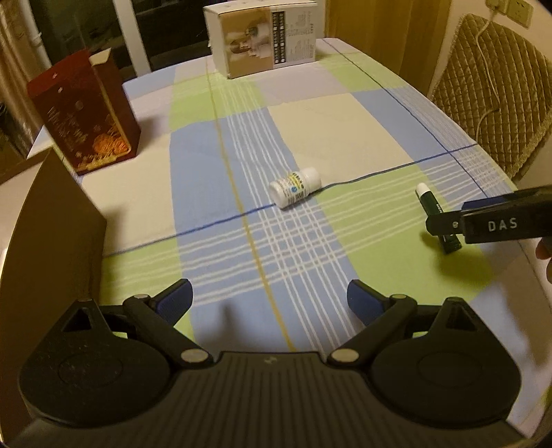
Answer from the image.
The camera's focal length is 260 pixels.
Input: Judging by depth only, is the point at 229,178 nearer to the viewer than the point at 347,29?
Output: yes
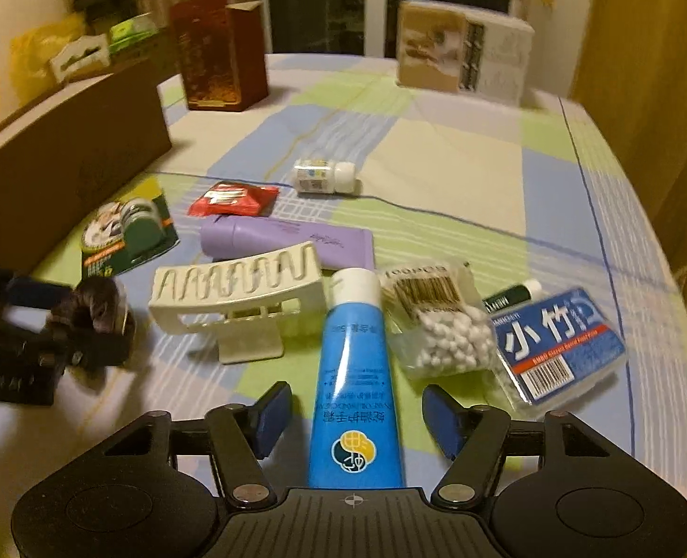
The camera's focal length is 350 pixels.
Input: Judging by depth only, is the point at 539,249 nearer to the viewer than the point at 332,88?
Output: yes
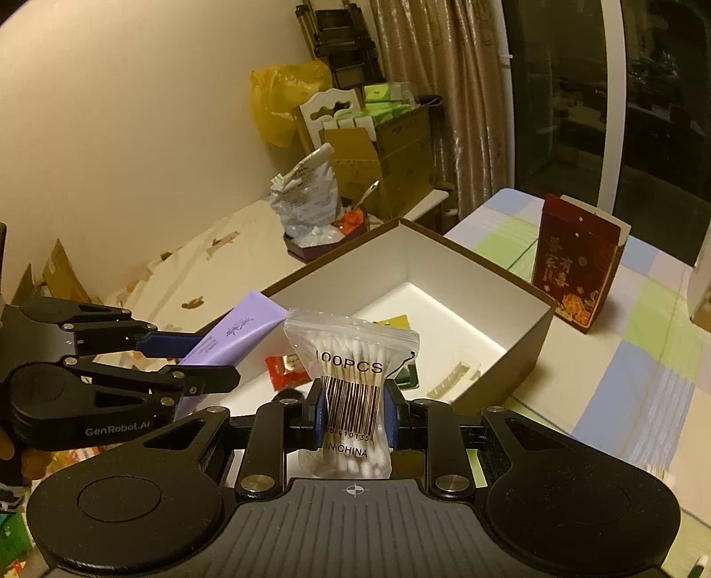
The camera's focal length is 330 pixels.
Input: Judging by depth only, is the point at 437,90 nearer to the viewer than the point at 393,254?
Output: no
